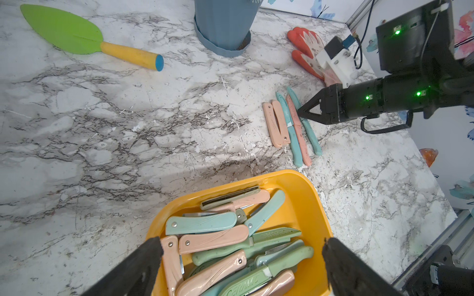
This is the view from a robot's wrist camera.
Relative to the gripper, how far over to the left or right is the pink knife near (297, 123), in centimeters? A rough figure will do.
13 cm to the right

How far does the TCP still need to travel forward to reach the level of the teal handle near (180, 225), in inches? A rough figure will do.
4 in

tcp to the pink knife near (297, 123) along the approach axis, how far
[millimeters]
304 mm

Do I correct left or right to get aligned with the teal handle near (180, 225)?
left

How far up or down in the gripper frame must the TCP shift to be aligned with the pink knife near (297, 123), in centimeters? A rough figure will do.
3 cm down

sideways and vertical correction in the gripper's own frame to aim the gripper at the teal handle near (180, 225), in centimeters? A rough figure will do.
8 cm to the left, then 9 cm down

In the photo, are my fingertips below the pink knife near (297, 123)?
yes

